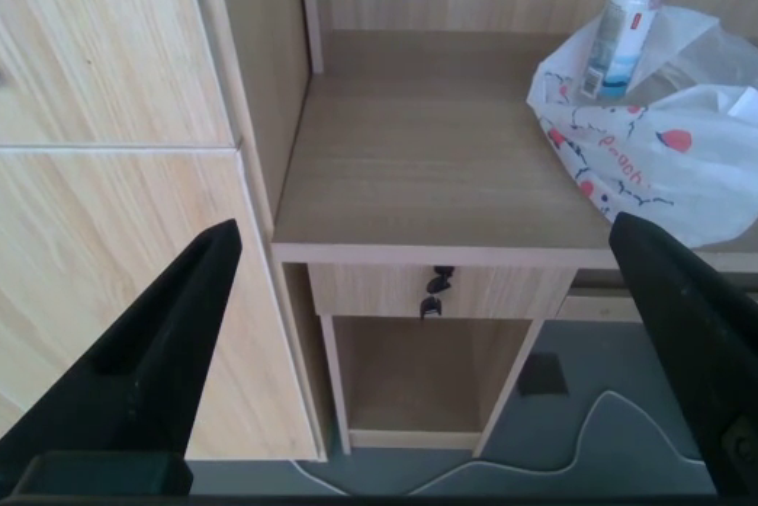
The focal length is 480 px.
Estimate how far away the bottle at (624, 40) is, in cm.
50.0
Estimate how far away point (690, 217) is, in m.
0.42
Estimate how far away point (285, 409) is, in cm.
74.1
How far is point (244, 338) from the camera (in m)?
0.59
